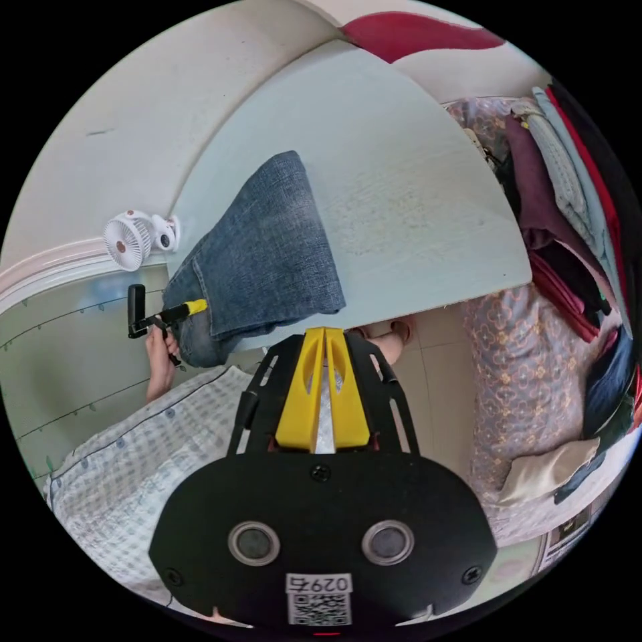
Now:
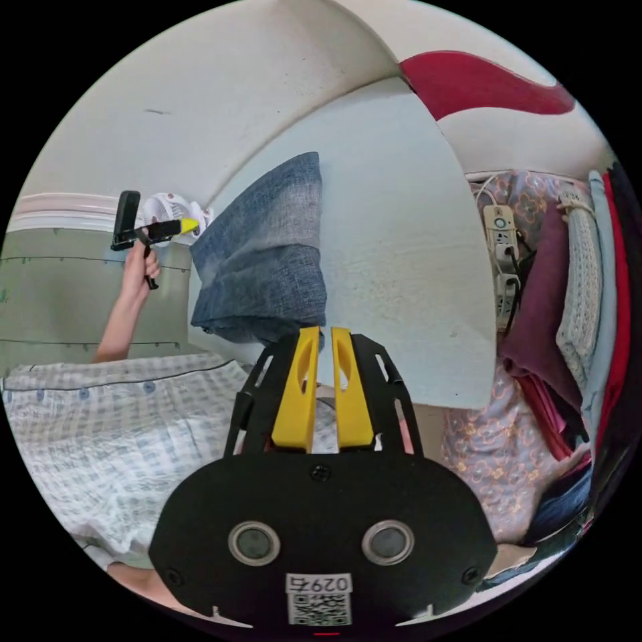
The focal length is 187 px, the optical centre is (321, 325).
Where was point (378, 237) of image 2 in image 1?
[379, 160]
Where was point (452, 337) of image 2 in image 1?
[481, 226]
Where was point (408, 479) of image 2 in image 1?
on the gripper
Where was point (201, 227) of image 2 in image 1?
[171, 239]
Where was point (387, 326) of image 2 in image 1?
[420, 235]
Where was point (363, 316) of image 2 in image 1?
[392, 234]
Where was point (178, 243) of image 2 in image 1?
[150, 265]
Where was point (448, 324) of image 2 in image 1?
[473, 215]
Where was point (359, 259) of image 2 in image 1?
[368, 184]
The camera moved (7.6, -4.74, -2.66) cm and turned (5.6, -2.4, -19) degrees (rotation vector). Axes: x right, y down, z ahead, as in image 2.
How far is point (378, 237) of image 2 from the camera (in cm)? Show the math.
Match in image 1: (379, 160)
Lens distortion: too large to triangulate
Estimated depth ~ 23.2 cm
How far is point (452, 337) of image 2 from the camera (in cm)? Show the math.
Match in image 1: (481, 226)
Lens distortion: too large to triangulate
Estimated depth ~ 18.3 cm
